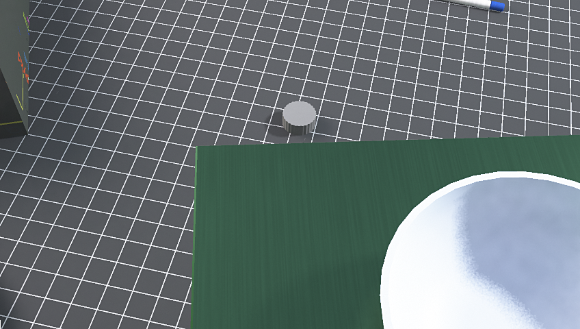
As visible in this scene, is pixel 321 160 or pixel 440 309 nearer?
pixel 440 309

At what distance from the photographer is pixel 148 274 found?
0.511 metres

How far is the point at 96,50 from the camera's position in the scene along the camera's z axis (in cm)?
64.4

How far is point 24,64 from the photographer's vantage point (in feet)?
2.017

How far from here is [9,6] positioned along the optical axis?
0.587 metres

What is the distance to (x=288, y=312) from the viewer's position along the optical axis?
298 mm

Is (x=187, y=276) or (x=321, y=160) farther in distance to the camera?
(x=187, y=276)

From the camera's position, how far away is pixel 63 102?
0.606 metres

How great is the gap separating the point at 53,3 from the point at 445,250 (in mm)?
509

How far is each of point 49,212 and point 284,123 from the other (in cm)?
19.4

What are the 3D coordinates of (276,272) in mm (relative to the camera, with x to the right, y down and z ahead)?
(-6, 46, 309)

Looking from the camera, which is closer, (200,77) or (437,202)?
(437,202)

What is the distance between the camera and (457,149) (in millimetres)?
351

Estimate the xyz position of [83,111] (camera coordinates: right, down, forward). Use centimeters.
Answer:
(-17.2, -4.4, 60.1)

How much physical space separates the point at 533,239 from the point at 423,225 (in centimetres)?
5.2

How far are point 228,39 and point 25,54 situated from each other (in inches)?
6.94

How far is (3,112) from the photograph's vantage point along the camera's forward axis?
1.834 feet
